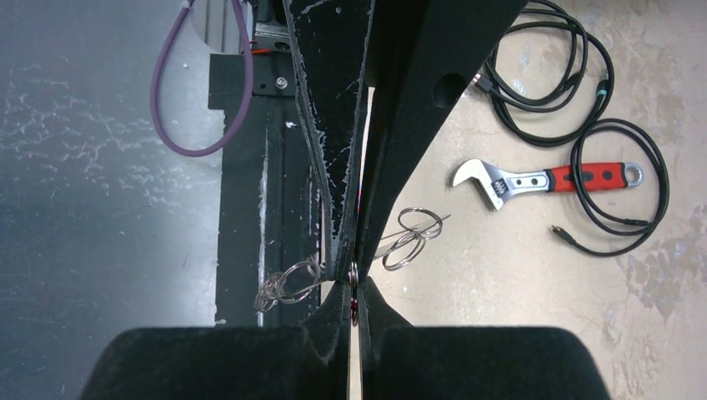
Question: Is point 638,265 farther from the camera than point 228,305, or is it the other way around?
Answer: point 638,265

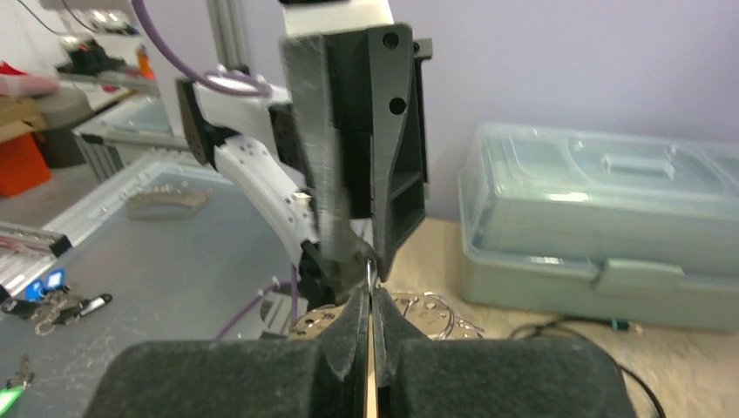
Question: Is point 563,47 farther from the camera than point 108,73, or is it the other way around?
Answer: point 108,73

